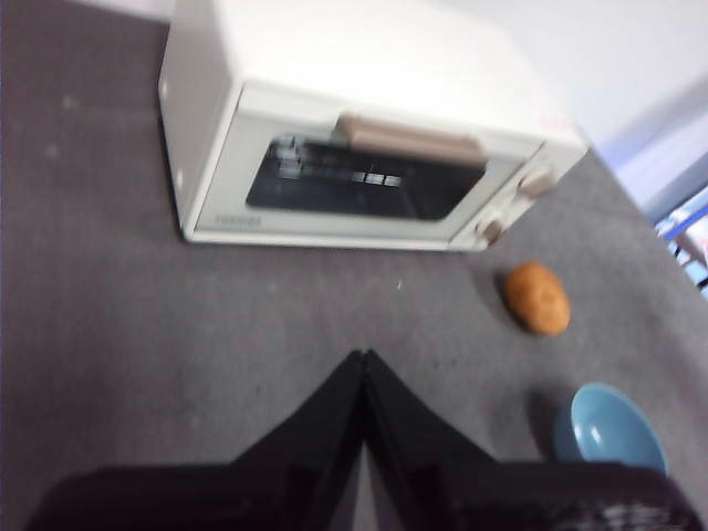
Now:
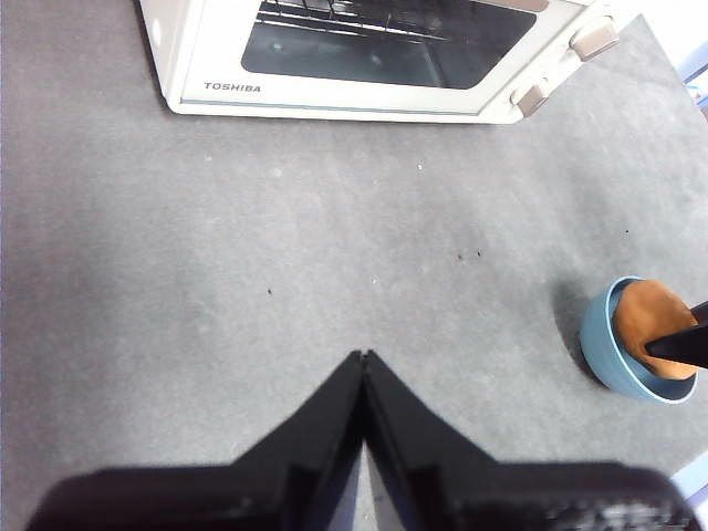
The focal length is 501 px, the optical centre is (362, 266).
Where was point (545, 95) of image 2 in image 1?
[505, 227]
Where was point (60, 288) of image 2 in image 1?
[76, 381]
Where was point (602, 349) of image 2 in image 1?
[572, 453]
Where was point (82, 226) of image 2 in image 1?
[101, 329]
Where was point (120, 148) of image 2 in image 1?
[140, 267]
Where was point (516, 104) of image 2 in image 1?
[481, 234]
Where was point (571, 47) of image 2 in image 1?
[520, 190]
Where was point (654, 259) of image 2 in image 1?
[627, 373]
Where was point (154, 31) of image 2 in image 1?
[177, 178]
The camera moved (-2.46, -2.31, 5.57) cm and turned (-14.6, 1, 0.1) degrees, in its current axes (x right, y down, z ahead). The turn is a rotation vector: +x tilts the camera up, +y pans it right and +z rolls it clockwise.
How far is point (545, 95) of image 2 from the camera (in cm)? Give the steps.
Same point in image 1: (505, 227)
Lens distortion: small
Without the rotation = (505, 227) rotated by (14.6, -1, -0.1) degrees = (503, 93)
Shift in x = 503 - 545 = -42 px
Pixels from centre = 503 - 362 = 141 px
Depth = (focal length * move right - pixels from centre * move ahead) / shift = (501 * (-2.46) - 141 * 5.57) / (-42) = (-1232.46 - 785.37) / (-42) = -2017.83 / (-42) = 48.0 cm
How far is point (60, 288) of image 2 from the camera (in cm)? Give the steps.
Same point in image 1: (76, 381)
Lens distortion: small
Without the rotation = (76, 381) rotated by (14.6, -1, -0.1) degrees = (72, 252)
Shift in y = 252 - 288 = -36 px
Pixels from centre = 252 - 266 = -14 px
Depth = (focal length * move down - pixels from centre * move ahead) / shift = (501 * (-2.31) - (-14) * 5.57) / (-36) = (-1157.31 - (-77.98)) / (-36) = -1079.33 / (-36) = 30.0 cm
